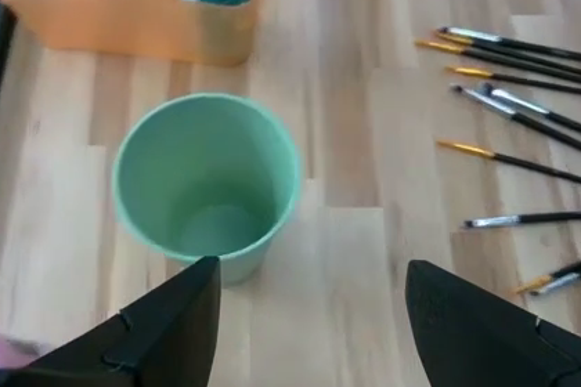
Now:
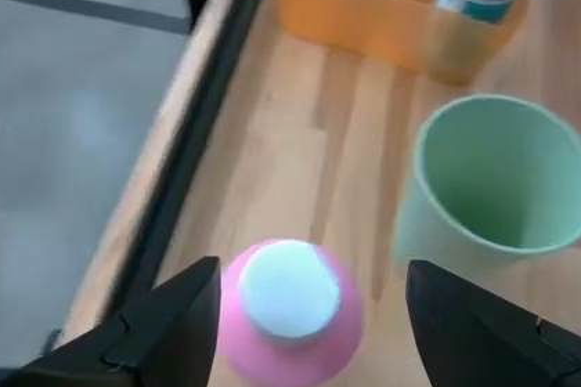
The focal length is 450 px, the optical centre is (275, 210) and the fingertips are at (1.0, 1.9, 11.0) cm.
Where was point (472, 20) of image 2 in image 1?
[212, 4]
